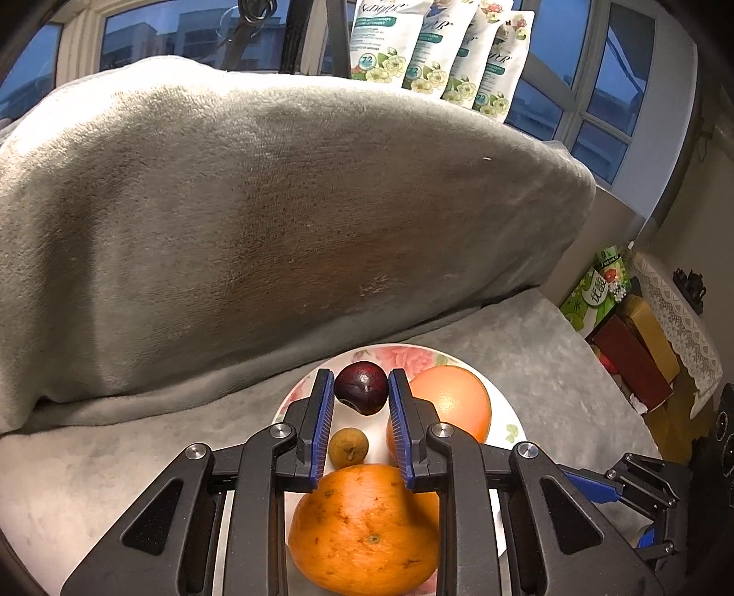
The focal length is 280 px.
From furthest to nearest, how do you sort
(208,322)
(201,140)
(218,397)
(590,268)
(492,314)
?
(590,268)
(492,314)
(218,397)
(208,322)
(201,140)

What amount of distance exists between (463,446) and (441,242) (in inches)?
6.02

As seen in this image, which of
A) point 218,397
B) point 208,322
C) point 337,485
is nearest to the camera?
point 337,485

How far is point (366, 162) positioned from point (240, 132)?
59 millimetres

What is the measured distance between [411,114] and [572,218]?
0.283 meters

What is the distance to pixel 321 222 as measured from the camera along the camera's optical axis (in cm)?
12.9

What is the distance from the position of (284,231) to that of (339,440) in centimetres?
12.3

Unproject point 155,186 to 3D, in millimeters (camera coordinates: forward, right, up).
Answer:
(80, -80, 46)

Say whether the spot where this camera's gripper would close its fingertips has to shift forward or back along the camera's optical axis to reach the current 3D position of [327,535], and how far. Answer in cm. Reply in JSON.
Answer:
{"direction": "back", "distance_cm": 4.8}

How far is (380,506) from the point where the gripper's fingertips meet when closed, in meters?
0.061

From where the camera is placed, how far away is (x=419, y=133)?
12.2 centimetres

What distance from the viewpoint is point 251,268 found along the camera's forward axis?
125mm

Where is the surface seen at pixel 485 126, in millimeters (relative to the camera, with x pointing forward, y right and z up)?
(140, 78, 113)

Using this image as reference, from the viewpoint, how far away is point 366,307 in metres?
0.218

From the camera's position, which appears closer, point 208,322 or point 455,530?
point 455,530

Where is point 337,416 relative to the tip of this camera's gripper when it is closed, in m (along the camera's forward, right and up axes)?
(0.047, -0.016, -0.040)

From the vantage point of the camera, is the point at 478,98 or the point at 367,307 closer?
the point at 367,307

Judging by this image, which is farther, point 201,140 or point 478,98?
point 478,98

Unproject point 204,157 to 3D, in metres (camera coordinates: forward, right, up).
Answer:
(0.082, -0.058, 0.054)

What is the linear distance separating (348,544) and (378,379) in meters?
0.072

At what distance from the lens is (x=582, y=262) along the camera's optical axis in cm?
48.4

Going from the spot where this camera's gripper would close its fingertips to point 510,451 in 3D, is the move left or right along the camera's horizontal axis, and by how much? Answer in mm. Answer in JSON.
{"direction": "right", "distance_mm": 46}

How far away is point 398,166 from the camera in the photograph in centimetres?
12.9

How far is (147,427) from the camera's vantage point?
14.6 cm

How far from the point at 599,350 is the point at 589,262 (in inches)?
9.31

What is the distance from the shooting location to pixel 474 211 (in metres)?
0.184

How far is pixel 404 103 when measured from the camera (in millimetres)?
112
